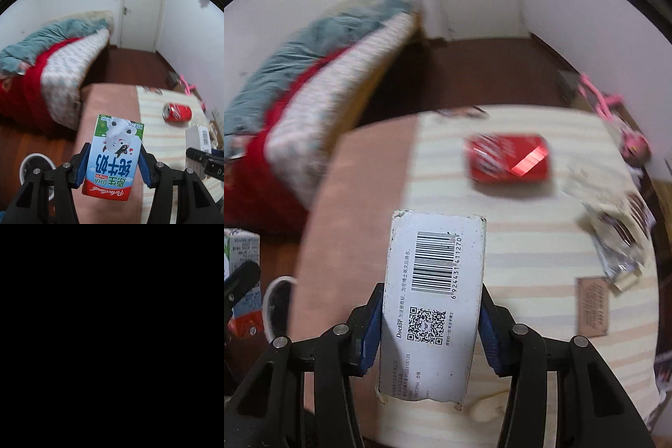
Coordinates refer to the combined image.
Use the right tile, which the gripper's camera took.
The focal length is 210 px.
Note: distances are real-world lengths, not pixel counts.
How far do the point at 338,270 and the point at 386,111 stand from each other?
1195 millimetres

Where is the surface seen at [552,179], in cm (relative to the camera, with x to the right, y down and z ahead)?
(14.9, -6.5, 27.4)

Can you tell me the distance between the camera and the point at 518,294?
8.76 inches

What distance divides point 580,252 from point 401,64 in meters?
2.053

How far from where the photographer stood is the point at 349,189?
0.336m

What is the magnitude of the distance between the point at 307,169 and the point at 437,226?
1.650ft

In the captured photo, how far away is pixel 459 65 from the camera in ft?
4.314

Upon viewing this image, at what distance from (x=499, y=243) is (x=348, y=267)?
0.208 meters

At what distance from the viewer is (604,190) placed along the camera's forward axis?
0.824ft

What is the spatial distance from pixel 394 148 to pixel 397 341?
333mm

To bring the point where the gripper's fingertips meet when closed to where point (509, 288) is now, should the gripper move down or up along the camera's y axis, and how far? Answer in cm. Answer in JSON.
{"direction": "down", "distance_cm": 2.8}

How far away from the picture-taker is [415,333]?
9.4cm

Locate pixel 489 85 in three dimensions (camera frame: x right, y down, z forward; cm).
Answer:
(27.7, -86.6, 111.3)

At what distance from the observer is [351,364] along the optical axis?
2.33 inches

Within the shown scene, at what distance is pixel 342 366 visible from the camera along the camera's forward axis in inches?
2.19

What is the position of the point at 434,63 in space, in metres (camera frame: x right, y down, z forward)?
(-0.079, -1.337, 1.398)

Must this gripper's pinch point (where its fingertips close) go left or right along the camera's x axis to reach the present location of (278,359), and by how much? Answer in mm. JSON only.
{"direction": "left", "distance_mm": 53}

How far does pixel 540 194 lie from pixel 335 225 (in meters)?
0.314

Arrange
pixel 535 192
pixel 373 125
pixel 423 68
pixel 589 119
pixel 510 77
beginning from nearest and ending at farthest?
pixel 535 192 → pixel 589 119 → pixel 373 125 → pixel 510 77 → pixel 423 68

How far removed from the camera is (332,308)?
0.252m

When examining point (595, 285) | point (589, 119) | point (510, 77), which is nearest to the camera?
point (595, 285)

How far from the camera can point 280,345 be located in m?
0.054

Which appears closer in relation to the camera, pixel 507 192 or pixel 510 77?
pixel 507 192

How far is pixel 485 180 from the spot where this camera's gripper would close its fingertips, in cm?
17.2

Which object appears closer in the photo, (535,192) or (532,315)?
(532,315)

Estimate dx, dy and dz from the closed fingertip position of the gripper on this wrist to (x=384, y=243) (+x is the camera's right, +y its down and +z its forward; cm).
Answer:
(-7.6, -1.6, 15.2)

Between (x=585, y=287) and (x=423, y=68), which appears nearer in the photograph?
(x=585, y=287)
